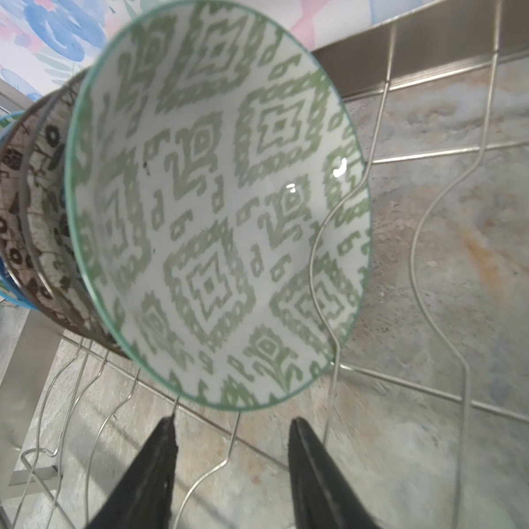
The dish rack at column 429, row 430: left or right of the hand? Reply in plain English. The lateral correction needed for the dish rack at column 429, row 430 is to the right.
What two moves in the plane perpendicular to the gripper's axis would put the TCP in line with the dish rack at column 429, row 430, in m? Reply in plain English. To center the dish rack at column 429, row 430 on the tool axis, the gripper moves 0.083 m right and 0.024 m down.
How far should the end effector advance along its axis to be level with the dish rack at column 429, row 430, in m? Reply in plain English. Measured along the approach axis, the fingertips are short of the dish rack at column 429, row 430 by 0.017 m.
